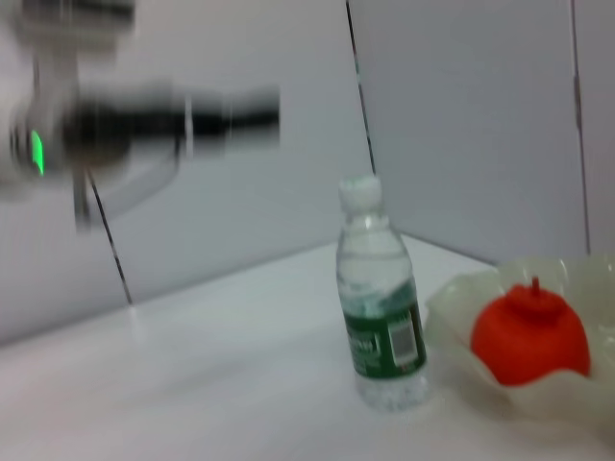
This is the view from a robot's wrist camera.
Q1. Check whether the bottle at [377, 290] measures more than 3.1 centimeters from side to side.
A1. yep

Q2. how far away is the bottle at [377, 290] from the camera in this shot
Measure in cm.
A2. 42.5

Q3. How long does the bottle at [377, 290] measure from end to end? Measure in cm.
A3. 18.1

